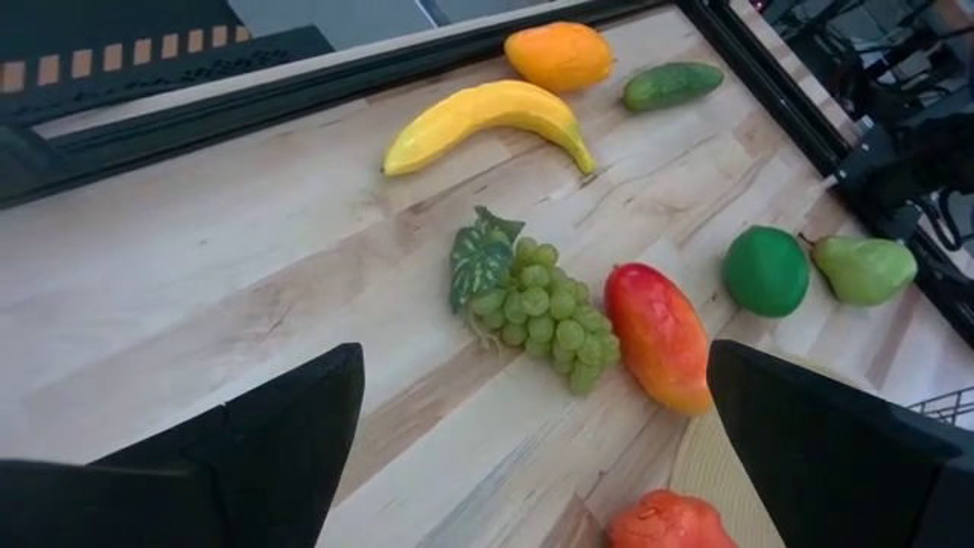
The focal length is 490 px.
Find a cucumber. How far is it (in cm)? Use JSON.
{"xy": [671, 84], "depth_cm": 51.3}
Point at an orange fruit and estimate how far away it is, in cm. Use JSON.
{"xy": [559, 55], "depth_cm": 43.6}
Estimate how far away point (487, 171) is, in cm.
40.2
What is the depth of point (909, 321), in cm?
57.7
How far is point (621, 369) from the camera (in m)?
0.375
